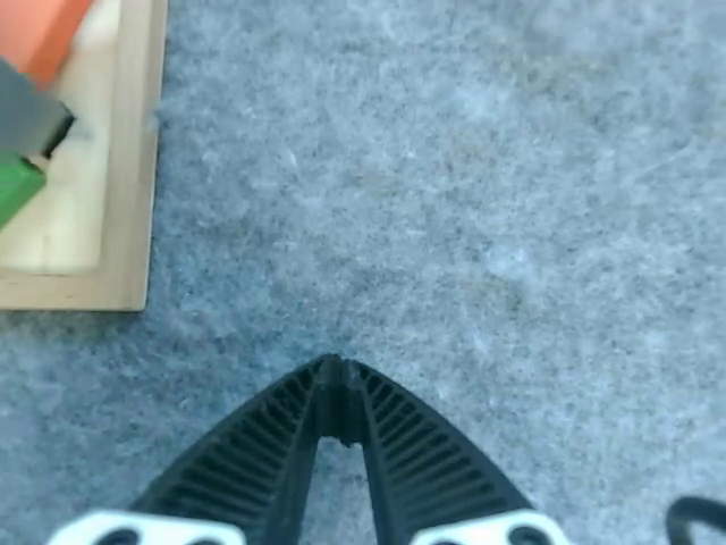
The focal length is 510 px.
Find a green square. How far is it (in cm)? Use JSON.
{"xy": [20, 178], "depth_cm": 14.1}
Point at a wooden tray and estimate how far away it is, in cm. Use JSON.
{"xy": [74, 249], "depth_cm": 14.3}
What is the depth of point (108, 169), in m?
0.139
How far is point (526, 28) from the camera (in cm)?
14.1
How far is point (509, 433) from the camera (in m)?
0.127
